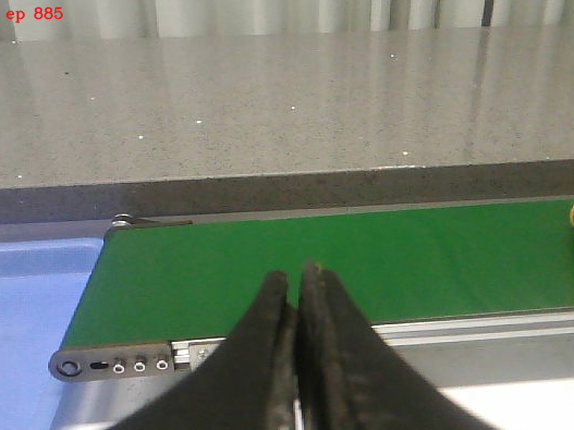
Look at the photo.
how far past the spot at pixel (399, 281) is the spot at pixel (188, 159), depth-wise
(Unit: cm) Approx. 15.0 cm.
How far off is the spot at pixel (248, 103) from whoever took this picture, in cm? Approx. 72.0 cm.
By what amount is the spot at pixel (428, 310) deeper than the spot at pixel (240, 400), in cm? Approx. 31.9 cm.
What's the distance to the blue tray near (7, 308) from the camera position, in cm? Approx. 51.4 cm.
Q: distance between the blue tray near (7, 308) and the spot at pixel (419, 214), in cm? Approx. 39.4 cm.
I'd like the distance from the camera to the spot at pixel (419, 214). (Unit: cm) Approx. 49.7 cm.
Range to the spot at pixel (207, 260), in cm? Approx. 45.1 cm.
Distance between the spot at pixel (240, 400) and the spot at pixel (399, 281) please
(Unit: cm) Approx. 36.0 cm.
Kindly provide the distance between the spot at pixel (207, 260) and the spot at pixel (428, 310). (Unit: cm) Approx. 18.2 cm.
